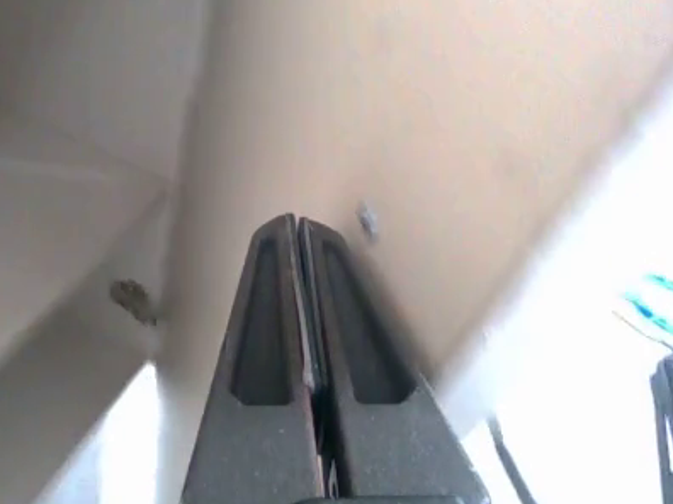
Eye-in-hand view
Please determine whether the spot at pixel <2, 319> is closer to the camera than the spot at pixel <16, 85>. Yes.
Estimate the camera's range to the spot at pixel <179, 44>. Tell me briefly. 42.1 cm from the camera.
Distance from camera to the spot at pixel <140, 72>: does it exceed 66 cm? No.
